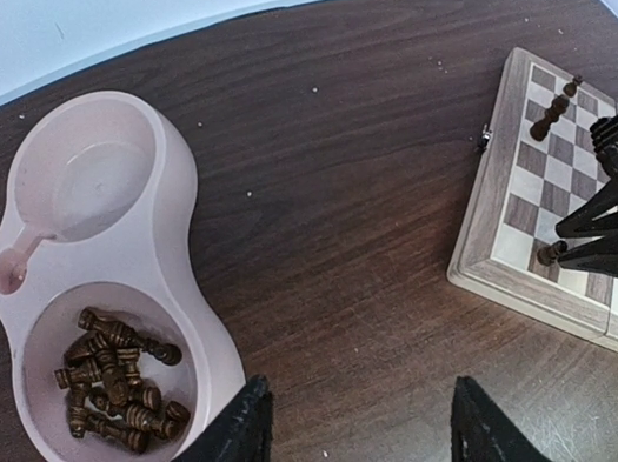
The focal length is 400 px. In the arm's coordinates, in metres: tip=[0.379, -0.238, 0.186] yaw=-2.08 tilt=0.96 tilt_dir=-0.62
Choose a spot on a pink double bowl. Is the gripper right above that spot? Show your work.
Pink double bowl: pixel (57, 268)
Going straight down, the gripper lands at: (321, 399)
Gap right in the image: about -0.179 m
Gap up in the image: about 0.056 m
Image right, in the arm's axes = (cos(yaw), sin(yaw)) = (cos(-2.08), sin(-2.08)) = (-0.487, -0.873)
Image up, in the arm's axes = (-sin(yaw), cos(yaw)) = (0.873, -0.487)
Move = gap right * image right + gap up * image up = -0.179 * (-0.487, -0.873) + 0.056 * (0.873, -0.487) = (0.136, 0.129) m
Target = tip + move = (0.379, -0.238) + (0.136, 0.129) = (0.515, -0.109) m
Distance to move = sqrt(0.136^2 + 0.129^2) = 0.187 m
Lined up (within 0.02 m)? 0.187 >= 0.02, so no
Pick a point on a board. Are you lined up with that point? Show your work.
Board: pixel (530, 182)
Going straight down, the gripper lands at: (321, 399)
Gap right in the image: about 0.170 m
Gap up in the image: about 0.170 m
Image right, in the arm's axes = (cos(yaw), sin(yaw)) = (cos(-2.08), sin(-2.08)) = (-0.487, -0.873)
Image up, in the arm's axes = (-sin(yaw), cos(yaw)) = (0.873, -0.487)
Move = gap right * image right + gap up * image up = 0.170 * (-0.487, -0.873) + 0.170 * (0.873, -0.487) = (0.066, -0.231) m
Target = tip + move = (0.379, -0.238) + (0.066, -0.231) = (0.445, -0.469) m
Distance to move = sqrt(0.066^2 + (-0.231)^2) = 0.240 m
Lined up (within 0.02 m)? 0.240 >= 0.02, so no
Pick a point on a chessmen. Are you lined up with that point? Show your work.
Chessmen: pixel (101, 373)
Going straight down, the gripper lands at: (321, 399)
Gap right in the image: about -0.148 m
Gap up in the image: about -0.001 m
Image right, in the arm's axes = (cos(yaw), sin(yaw)) = (cos(-2.08), sin(-2.08)) = (-0.487, -0.873)
Image up, in the arm's axes = (-sin(yaw), cos(yaw)) = (0.873, -0.487)
Move = gap right * image right + gap up * image up = -0.148 * (-0.487, -0.873) + (-0.001) * (0.873, -0.487) = (0.071, 0.130) m
Target = tip + move = (0.379, -0.238) + (0.071, 0.130) = (0.450, -0.108) m
Distance to move = sqrt(0.071^2 + 0.130^2) = 0.148 m
Lined up (within 0.02 m)? 0.148 >= 0.02, so no
